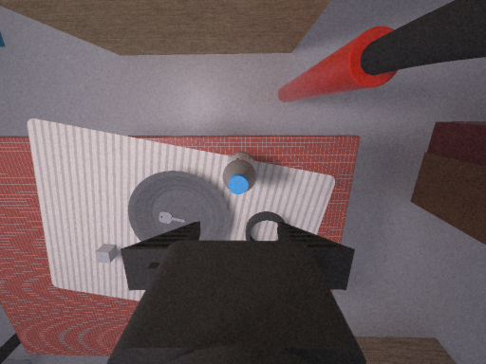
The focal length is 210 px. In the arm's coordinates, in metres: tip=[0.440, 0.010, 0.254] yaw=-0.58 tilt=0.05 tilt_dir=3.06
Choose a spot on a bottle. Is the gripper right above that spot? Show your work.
Bottle: pixel (239, 172)
Where the gripper would land: (243, 169)
Offset right in the image ~ -0.006 m
Offset up in the image ~ -0.003 m
Image right, in the arm's axes = (cos(yaw), sin(yaw)) = (cos(-0.58), sin(-0.58)) = (0.836, -0.548)
Image up, in the arm's axes = (-sin(yaw), cos(yaw)) = (0.548, 0.836)
Move = offset right * image right + offset up * image up = -0.006 * (0.836, -0.548) + (-0.003) * (0.548, 0.836) = (-0.007, 0.001) m
Target = tip + move = (0.440, 0.010) + (-0.007, 0.001) = (0.433, 0.011) m
Distance to move = sqrt((-0.007)**2 + 0.001**2) = 0.007 m
Lined up (within 0.02 m)? 0.007 < 0.02, so yes
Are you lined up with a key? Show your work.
Key: pixel (168, 217)
Where the gripper would land: (243, 169)
Offset right in the image ~ -0.170 m
Offset up in the image ~ -0.141 m
Image right, in the arm's axes = (cos(yaw), sin(yaw)) = (cos(-0.58), sin(-0.58)) = (0.836, -0.548)
Image up, in the arm's axes = (-sin(yaw), cos(yaw)) = (0.548, 0.836)
Move = offset right * image right + offset up * image up = -0.170 * (0.836, -0.548) + (-0.141) * (0.548, 0.836) = (-0.219, -0.025) m
Target = tip + move = (0.440, 0.010) + (-0.219, -0.025) = (0.221, -0.015) m
Distance to move = sqrt((-0.219)**2 + (-0.025)**2) = 0.220 m
Lined up (within 0.02 m)? 0.220 >= 0.02, so no
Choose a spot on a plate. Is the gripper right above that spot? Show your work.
Plate: pixel (180, 203)
Where the gripper would land: (243, 169)
Offset right in the image ~ -0.140 m
Offset up in the image ~ -0.107 m
Image right, in the arm's axes = (cos(yaw), sin(yaw)) = (cos(-0.58), sin(-0.58)) = (0.836, -0.548)
Image up, in the arm's axes = (-sin(yaw), cos(yaw)) = (0.548, 0.836)
Move = offset right * image right + offset up * image up = -0.140 * (0.836, -0.548) + (-0.107) * (0.548, 0.836) = (-0.176, -0.013) m
Target = tip + move = (0.440, 0.010) + (-0.176, -0.013) = (0.264, -0.003) m
Distance to move = sqrt((-0.176)**2 + (-0.013)**2) = 0.176 m
Lined up (within 0.02 m)? 0.176 >= 0.02, so no
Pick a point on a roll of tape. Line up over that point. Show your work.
Roll of tape: pixel (260, 217)
Where the gripper would land: (243, 169)
Offset right in the image ~ 0.035 m
Offset up in the image ~ -0.126 m
Image right, in the arm's axes = (cos(yaw), sin(yaw)) = (cos(-0.58), sin(-0.58)) = (0.836, -0.548)
Image up, in the arm's axes = (-sin(yaw), cos(yaw)) = (0.548, 0.836)
Move = offset right * image right + offset up * image up = 0.035 * (0.836, -0.548) + (-0.126) * (0.548, 0.836) = (-0.040, -0.125) m
Target = tip + move = (0.440, 0.010) + (-0.040, -0.125) = (0.400, -0.115) m
Distance to move = sqrt((-0.040)**2 + (-0.125)**2) = 0.131 m
Lined up to begin with (within 0.02 m)? 0.131 >= 0.02, so no
